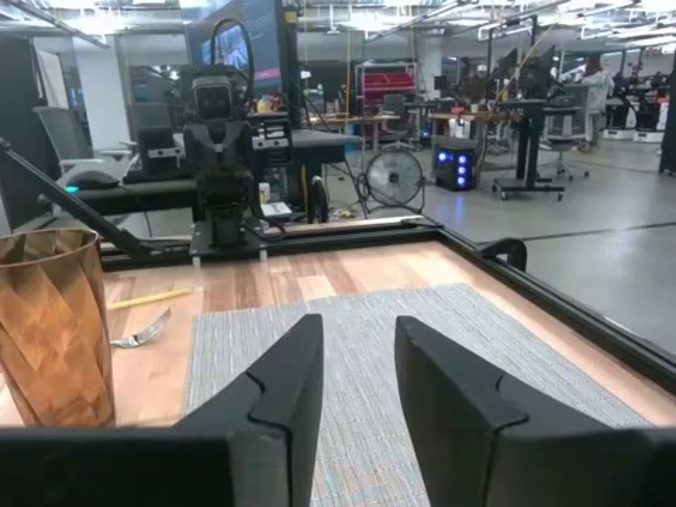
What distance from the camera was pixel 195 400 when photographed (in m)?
0.368

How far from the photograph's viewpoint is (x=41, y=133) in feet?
7.030

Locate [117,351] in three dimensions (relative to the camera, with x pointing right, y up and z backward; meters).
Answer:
(-0.217, -0.096, -0.438)

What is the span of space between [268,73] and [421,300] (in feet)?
2.507

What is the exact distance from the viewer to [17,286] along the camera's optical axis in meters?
0.274

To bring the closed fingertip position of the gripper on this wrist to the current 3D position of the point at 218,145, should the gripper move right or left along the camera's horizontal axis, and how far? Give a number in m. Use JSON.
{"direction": "left", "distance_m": 0.148}

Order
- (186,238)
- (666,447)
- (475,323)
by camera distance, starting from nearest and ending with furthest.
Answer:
(666,447) < (475,323) < (186,238)

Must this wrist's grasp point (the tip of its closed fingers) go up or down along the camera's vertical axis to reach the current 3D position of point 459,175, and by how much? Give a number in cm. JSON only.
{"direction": "up", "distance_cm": 73.3}

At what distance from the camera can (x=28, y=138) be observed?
2.086m

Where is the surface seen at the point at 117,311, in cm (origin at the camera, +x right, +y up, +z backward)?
(-25.7, -6.8, -51.9)

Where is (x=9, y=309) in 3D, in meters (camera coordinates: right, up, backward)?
(-0.209, -0.035, -0.278)

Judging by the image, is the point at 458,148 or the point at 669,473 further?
the point at 458,148

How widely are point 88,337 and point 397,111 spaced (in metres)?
4.570

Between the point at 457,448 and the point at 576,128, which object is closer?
the point at 457,448

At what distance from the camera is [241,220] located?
71.7cm

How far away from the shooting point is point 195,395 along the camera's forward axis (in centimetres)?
37.5

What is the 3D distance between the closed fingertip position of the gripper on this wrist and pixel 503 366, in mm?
349

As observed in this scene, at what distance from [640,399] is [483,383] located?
1.265 ft

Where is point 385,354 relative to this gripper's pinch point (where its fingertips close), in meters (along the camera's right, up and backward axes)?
(0.039, -0.077, -0.327)

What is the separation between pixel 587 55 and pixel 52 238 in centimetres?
579.6

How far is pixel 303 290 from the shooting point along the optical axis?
57.4cm

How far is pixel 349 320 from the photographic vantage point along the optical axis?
0.501 m

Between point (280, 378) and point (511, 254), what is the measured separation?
638mm

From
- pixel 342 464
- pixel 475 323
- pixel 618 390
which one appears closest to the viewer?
pixel 342 464

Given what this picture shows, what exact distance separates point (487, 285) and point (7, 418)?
0.519m

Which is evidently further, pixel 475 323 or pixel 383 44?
pixel 383 44

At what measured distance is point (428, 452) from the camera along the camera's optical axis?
8.4 cm
